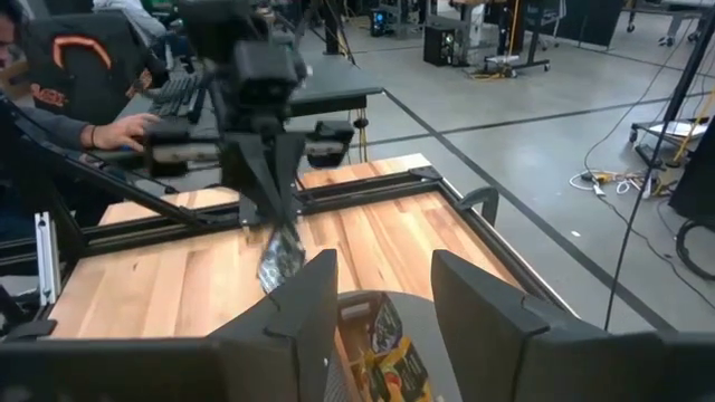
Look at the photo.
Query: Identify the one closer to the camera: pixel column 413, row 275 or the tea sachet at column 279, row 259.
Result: tea sachet at column 279, row 259
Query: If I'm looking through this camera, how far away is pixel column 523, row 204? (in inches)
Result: 87.2
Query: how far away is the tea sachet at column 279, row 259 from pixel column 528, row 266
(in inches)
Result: 18.0
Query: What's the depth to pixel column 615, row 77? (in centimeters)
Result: 425.1
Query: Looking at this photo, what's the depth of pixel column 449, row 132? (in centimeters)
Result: 320.9
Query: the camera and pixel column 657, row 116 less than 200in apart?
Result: yes
